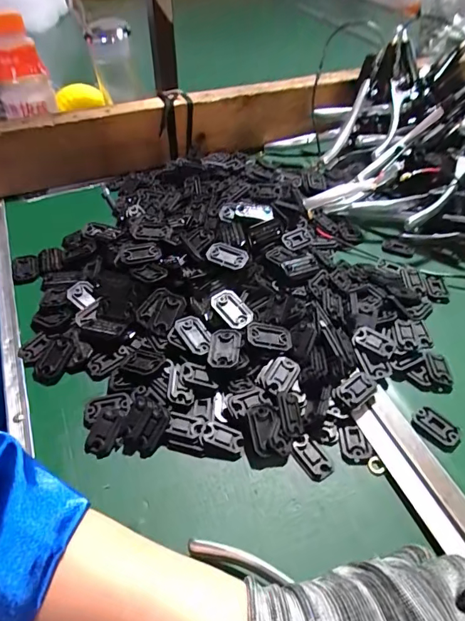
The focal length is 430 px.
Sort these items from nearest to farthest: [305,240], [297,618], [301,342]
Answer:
[297,618], [301,342], [305,240]

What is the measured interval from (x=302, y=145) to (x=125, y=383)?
1.641ft

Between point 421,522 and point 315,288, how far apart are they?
21.9 cm

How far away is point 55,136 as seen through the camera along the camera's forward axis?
21.68 inches

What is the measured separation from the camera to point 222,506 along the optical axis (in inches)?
12.44

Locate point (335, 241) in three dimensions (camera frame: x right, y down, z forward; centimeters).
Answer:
(12.5, -8.4, 52.1)

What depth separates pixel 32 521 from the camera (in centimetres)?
23.1

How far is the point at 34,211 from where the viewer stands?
0.581 meters

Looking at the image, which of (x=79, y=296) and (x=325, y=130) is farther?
(x=325, y=130)

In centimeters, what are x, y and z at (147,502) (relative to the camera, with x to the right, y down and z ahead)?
(-6.3, 14.3, 31.9)

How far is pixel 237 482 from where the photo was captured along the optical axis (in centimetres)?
32.7

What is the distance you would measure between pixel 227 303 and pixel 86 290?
15.0 centimetres

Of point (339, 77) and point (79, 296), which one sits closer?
point (79, 296)

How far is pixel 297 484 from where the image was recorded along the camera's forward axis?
1.072ft

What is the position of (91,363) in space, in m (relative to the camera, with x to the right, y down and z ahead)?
(-0.129, 0.048, 0.391)

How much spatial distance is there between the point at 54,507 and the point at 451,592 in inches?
8.58

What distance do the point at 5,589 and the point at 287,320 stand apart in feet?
0.947

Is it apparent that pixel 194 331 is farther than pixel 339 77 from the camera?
No

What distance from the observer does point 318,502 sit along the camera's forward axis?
0.318 meters

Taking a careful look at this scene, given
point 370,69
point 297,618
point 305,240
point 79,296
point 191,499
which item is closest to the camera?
point 297,618

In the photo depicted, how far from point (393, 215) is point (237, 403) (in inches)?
12.82

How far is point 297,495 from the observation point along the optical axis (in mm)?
322

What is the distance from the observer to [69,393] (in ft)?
1.235
